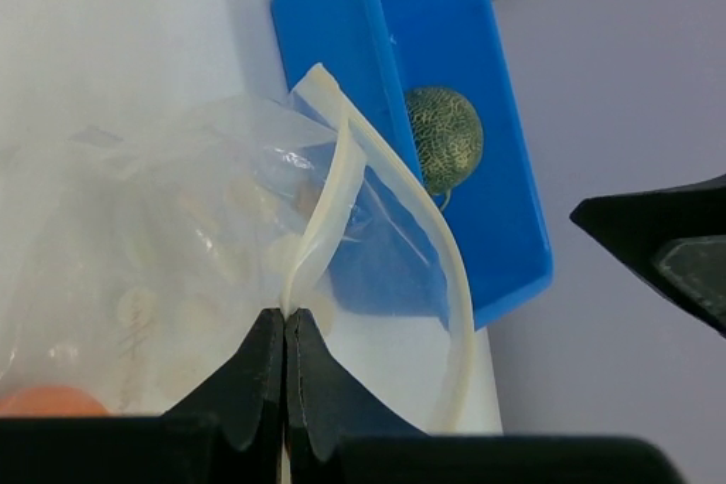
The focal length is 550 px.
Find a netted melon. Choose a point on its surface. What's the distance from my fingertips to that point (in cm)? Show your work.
Where the fingertips would meet: pixel (285, 324), depth ≈ 14.9 cm
Netted melon: pixel (445, 139), depth ≈ 53.7 cm
Forward = object depth − fingertip depth = 53.7 − 14.9 = 38.8 cm
Right of the fingertips ≈ 15.8 cm
Down from the fingertips ≈ -13.0 cm
Straight-line distance = √(forward² + right² + down²) = √(38.8² + 15.8² + (-13.0)²) = 43.9 cm
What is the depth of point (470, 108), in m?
0.56
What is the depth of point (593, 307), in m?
0.74
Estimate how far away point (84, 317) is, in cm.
34.4
